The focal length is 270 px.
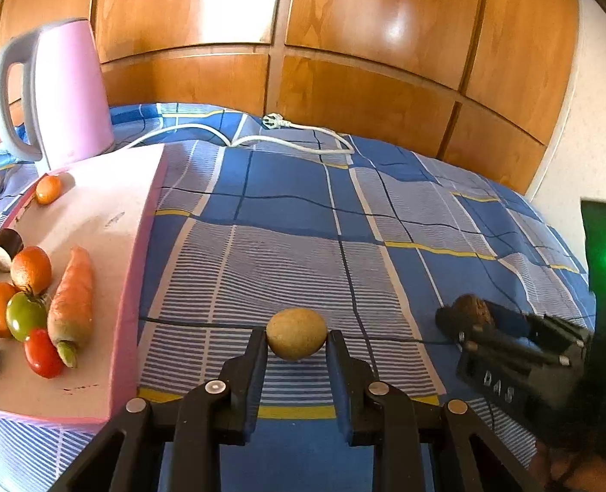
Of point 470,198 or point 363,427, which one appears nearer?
point 363,427

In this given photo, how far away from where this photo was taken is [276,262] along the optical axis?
194 millimetres

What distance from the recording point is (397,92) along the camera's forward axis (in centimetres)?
43.0

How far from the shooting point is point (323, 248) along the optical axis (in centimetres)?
21.7

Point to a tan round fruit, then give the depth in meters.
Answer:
(296, 332), 0.105 meters

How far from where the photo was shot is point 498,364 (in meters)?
0.086

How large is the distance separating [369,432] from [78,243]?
246mm

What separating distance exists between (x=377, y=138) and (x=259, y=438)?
532 millimetres

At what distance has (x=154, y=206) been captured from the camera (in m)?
0.207

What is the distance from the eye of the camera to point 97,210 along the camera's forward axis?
0.203 metres

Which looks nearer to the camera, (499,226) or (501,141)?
(499,226)

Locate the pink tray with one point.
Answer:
(130, 243)

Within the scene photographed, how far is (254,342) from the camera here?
0.334ft

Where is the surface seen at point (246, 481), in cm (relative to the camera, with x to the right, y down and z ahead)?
(-2.4, 10.4, 8.0)

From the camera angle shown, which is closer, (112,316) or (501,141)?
(112,316)

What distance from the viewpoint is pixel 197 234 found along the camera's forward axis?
201mm

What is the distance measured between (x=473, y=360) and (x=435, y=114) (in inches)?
20.72

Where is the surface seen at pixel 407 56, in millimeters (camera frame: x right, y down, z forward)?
(199, -365, 377)

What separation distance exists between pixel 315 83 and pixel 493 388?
496mm
